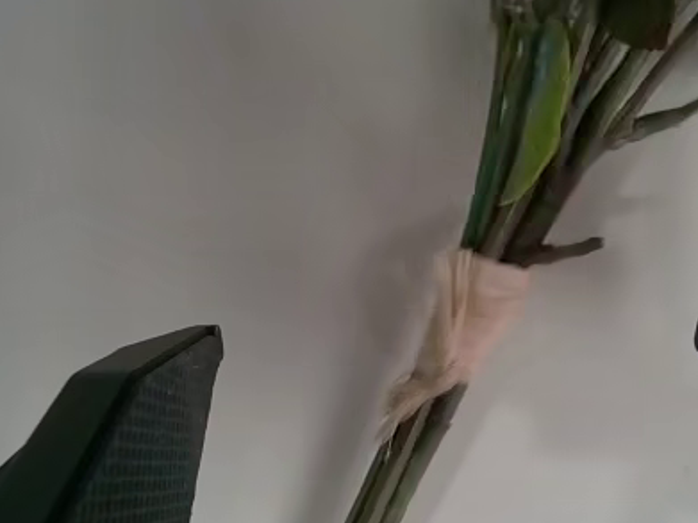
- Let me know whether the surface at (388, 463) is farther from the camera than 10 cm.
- Yes
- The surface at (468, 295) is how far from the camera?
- 12.5 cm
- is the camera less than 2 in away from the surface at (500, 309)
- No
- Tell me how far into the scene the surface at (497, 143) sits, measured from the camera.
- 12.0 cm
